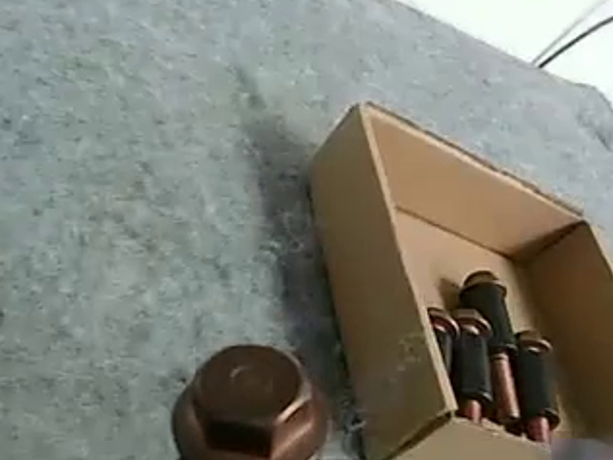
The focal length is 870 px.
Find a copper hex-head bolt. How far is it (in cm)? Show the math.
Position in the image: (248, 414)
Opposite edges: (194, 379), (314, 459)
Apparent span = sqrt((314 - 194)^2 + (459 - 379)^2) = 144 px
Real span ≈ 1.8 cm
Depth = focal length * real span / apparent span = 870 * 1.8 / 144 = 10.9 cm
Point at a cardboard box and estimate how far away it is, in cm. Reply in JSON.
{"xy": [416, 215], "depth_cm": 42.0}
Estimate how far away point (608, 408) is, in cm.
37.1
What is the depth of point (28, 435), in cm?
21.9
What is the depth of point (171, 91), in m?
0.353
